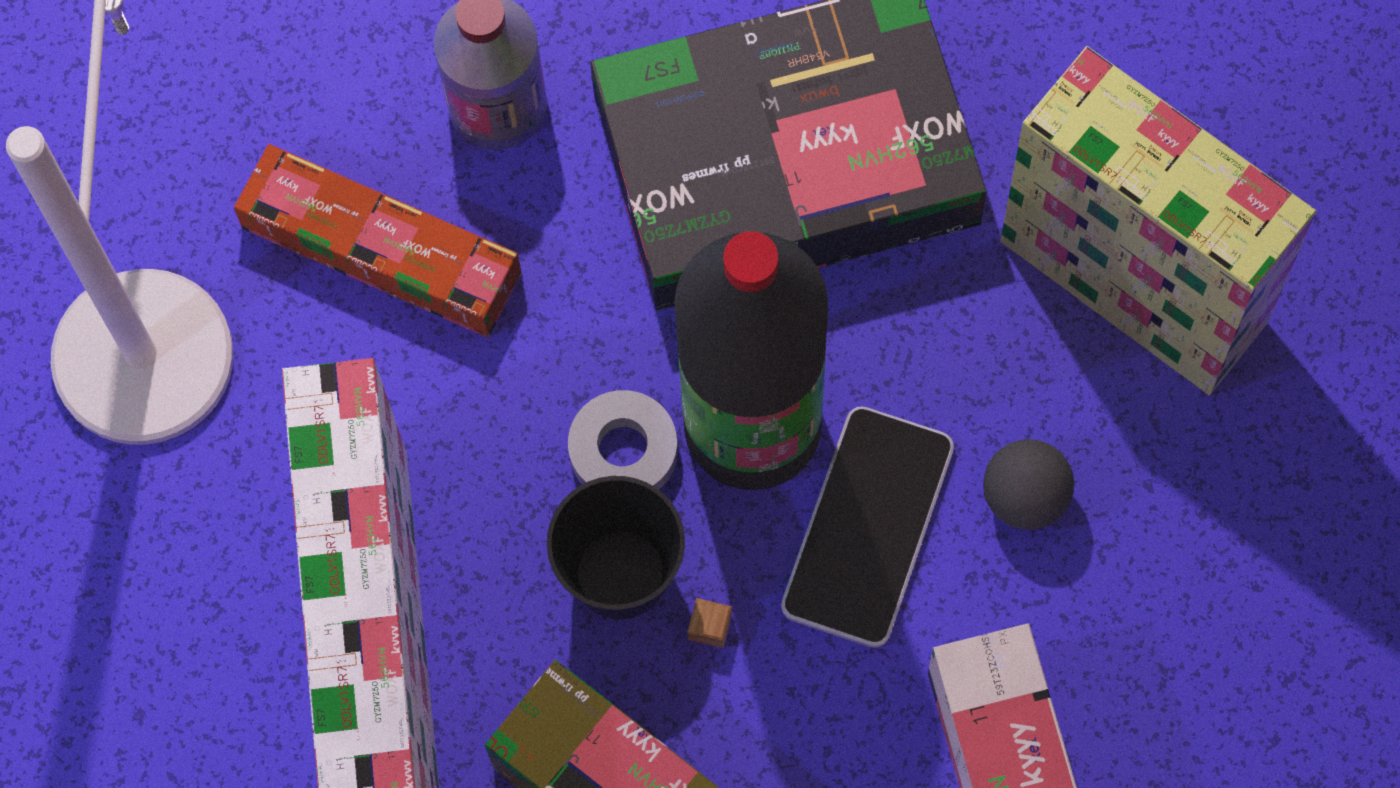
(1) Does the cup at 616,545 fall at a range of less than 3.3 feet from the camera?
Solution: No.
(2) distance camera the surface at 531,55
A rough figure will do.
Solution: 7 feet.
(3) Calculate the distance from the surface at 1128,33 to the surface at 244,191. A rough figure will do.
Solution: 2 feet.
(4) Distance of the cube at 709,623 from the lens? A rough figure will do.
Solution: 7 feet.
(5) Say how far the bolt at 117,15 is from the box at 1151,220. A rough figure will do.
Solution: 2 feet.
